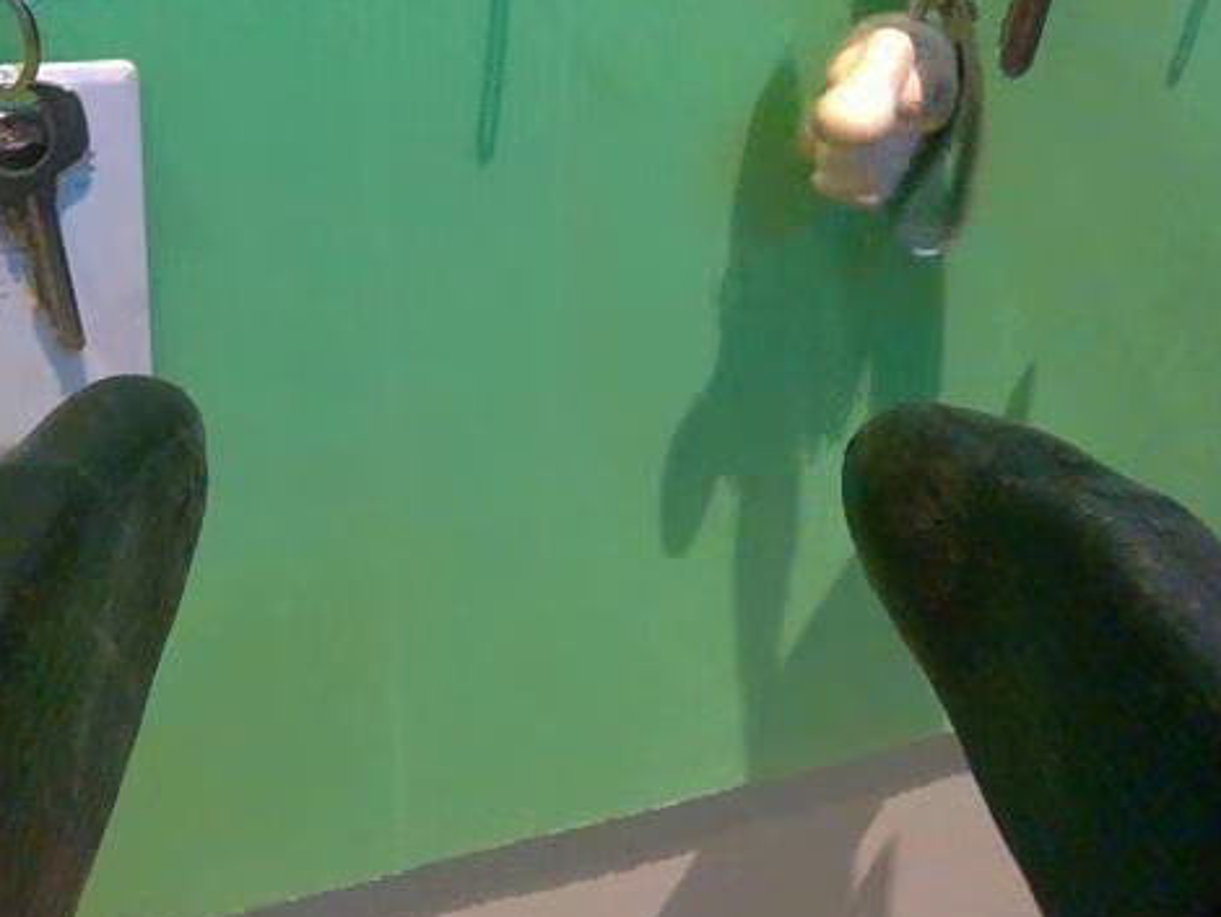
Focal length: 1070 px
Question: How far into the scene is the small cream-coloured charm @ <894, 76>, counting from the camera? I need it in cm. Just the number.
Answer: 21.6

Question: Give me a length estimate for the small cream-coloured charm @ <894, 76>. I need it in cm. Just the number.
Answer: 4.0

